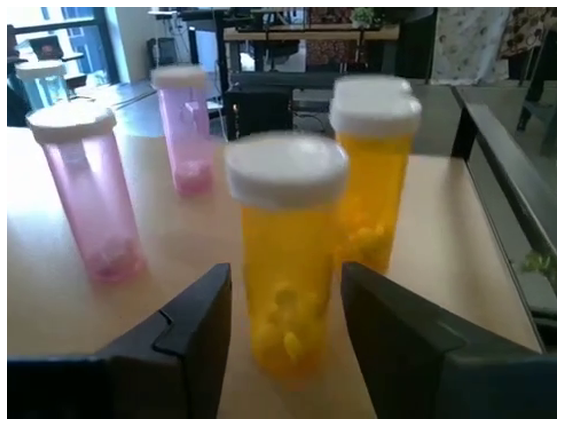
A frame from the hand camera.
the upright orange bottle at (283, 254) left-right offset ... left by 0.5 centimetres
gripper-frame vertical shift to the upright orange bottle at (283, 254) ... up by 1.8 centimetres
